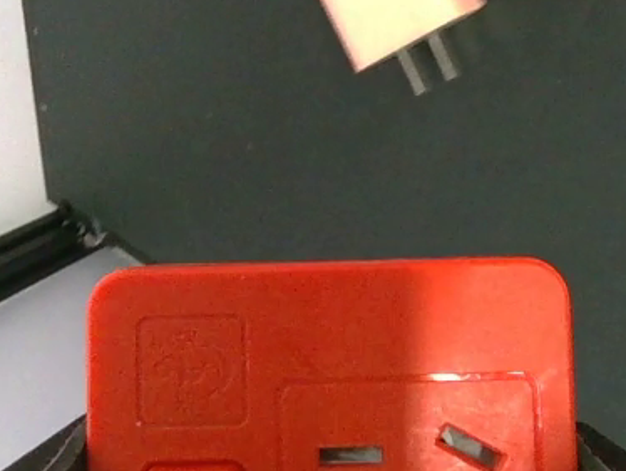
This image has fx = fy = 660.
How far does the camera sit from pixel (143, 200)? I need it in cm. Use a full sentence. In camera coordinates, pixel (143, 200) has a depth of 37.3 cm.
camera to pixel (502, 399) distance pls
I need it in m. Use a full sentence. The estimated depth of pixel (502, 399) from the camera is 0.077 m.
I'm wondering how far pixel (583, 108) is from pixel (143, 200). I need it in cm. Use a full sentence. The actual distance between pixel (143, 200) and pixel (583, 108) is close to 25.0 cm.
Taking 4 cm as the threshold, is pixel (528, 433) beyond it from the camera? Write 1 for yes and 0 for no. 1
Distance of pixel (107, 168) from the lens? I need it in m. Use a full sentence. The range from the camera to pixel (107, 168) is 0.380 m.
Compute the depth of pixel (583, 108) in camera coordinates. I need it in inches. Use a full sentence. The depth of pixel (583, 108) is 7.8 in.
